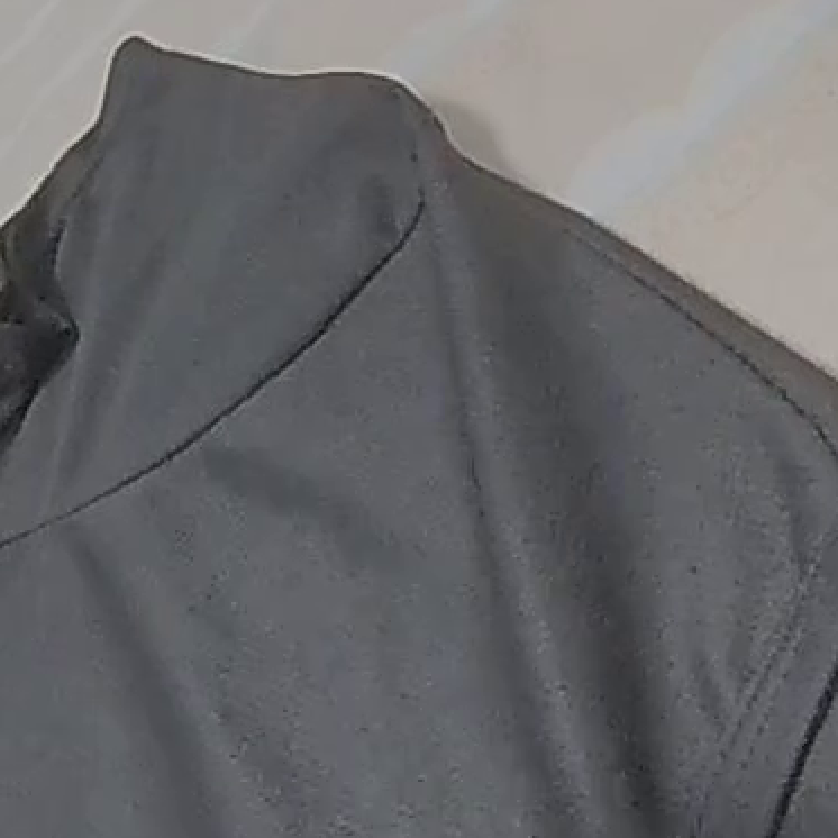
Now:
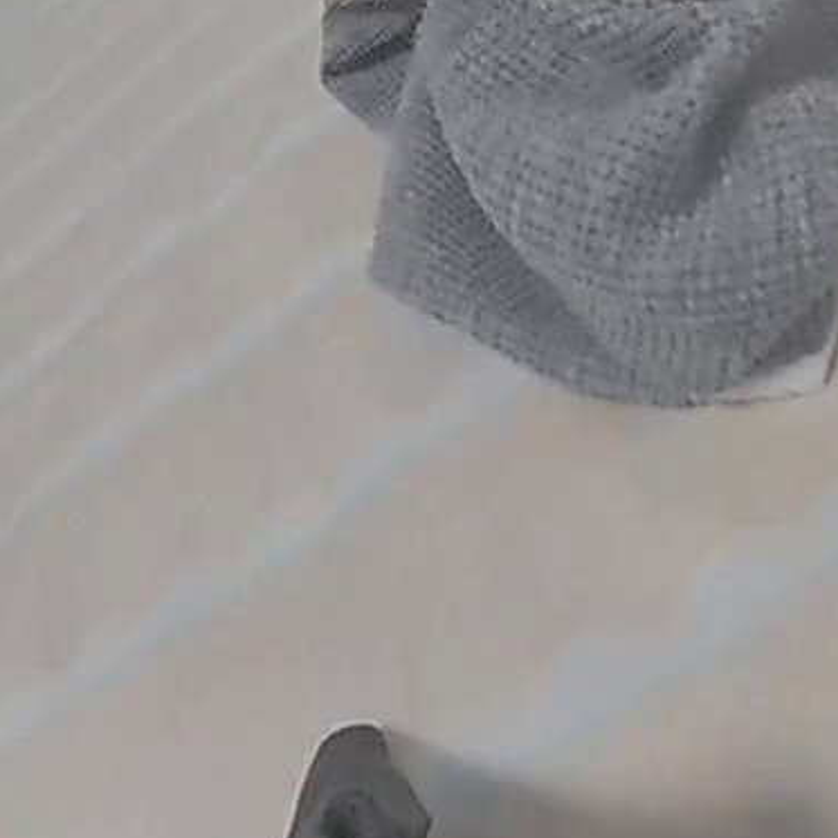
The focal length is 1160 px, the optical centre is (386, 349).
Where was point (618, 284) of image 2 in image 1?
out of view
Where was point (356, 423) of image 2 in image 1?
out of view
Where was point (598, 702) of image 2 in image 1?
[421, 59]
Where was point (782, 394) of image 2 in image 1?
out of view
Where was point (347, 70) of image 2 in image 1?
out of view
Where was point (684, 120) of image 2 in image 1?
out of view
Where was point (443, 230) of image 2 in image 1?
out of view
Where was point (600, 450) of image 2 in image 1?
out of view
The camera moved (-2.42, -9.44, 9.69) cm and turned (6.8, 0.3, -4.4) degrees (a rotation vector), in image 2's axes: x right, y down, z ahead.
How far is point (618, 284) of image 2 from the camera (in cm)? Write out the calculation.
Same point in image 1: out of view, so can't triangulate
Depth by eye ≈ 18.4 cm
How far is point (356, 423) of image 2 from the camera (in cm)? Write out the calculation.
Same point in image 1: out of view, so can't triangulate
Depth by eye ≈ 26.7 cm
